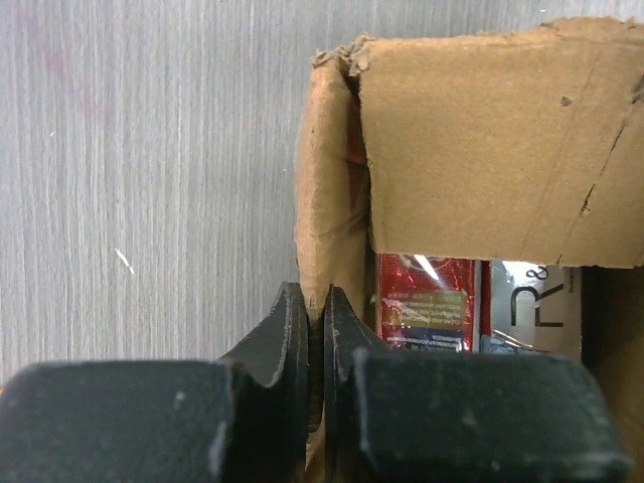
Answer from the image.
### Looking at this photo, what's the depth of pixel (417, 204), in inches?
Around 5.2 in.

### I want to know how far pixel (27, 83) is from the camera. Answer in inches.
The depth is 11.7 in.

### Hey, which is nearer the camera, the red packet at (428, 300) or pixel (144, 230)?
The red packet at (428, 300) sits closer.

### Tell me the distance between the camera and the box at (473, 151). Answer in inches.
Roughly 4.5 in.

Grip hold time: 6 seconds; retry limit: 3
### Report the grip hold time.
The grip hold time is 6 seconds.

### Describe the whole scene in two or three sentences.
An open brown cardboard box sits on a grey, finely streaked surface, with a worn flap folded over part of its opening. Inside it are a shiny red packet and a silvery-white one with dark lettering. The black fingers of a gripper reach in from the bottom of the view and are closed around the box's edge.

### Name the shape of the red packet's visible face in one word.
Rectangular

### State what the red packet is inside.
The red packet is inside an open brown cardboard box.

